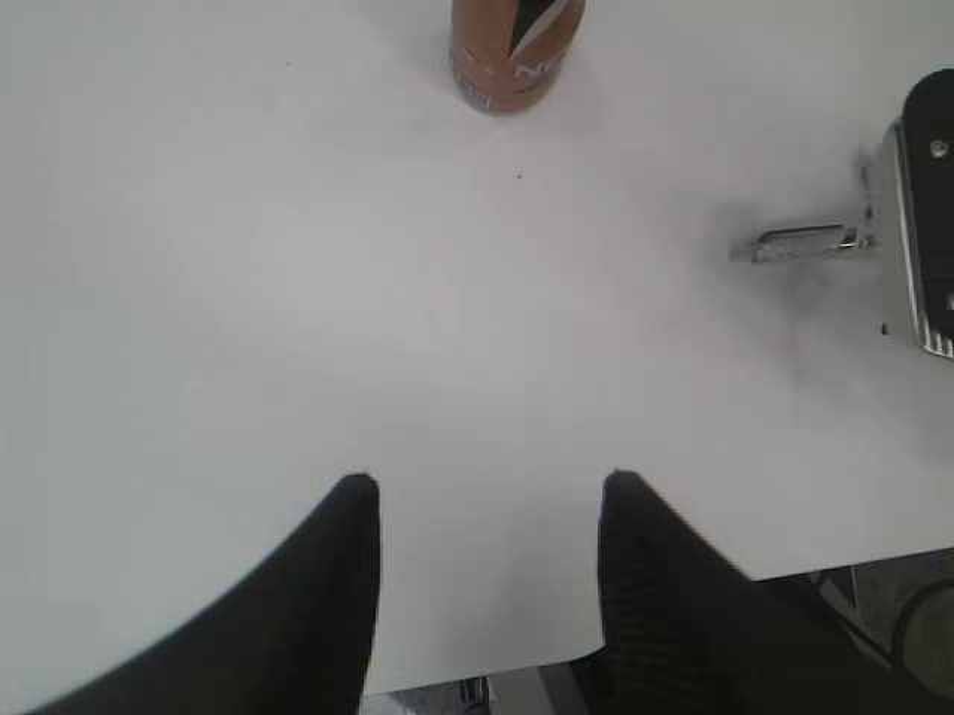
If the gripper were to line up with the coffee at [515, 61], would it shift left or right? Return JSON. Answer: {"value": "right"}
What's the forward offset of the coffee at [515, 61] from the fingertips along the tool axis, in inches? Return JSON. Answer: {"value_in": 9.3}
